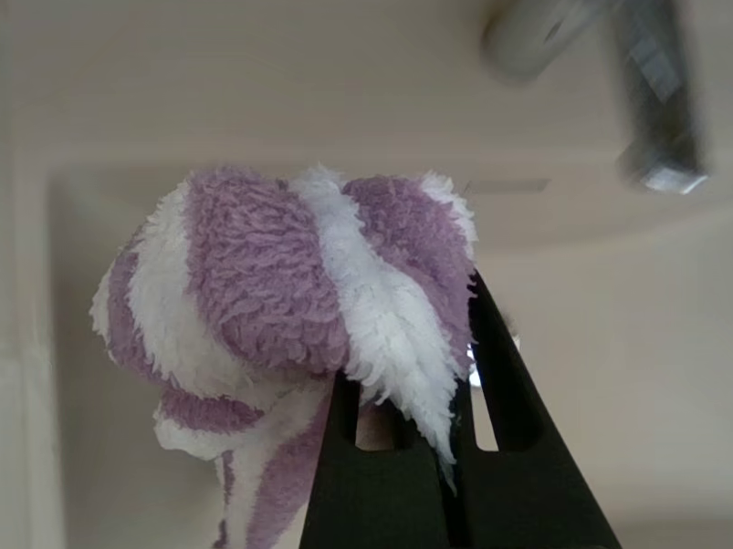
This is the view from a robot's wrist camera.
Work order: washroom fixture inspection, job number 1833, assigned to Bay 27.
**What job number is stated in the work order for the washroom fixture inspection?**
The job number stated in the work order is 1833.

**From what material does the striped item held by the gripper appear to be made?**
It appears to be made of a soft, fluffy, terry-like fabric.

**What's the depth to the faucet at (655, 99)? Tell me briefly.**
Depth: 27.0 centimeters.

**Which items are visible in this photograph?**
Striped cloth, black gripper, sink, faucet

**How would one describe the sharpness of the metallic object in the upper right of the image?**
Blurred and out of focus

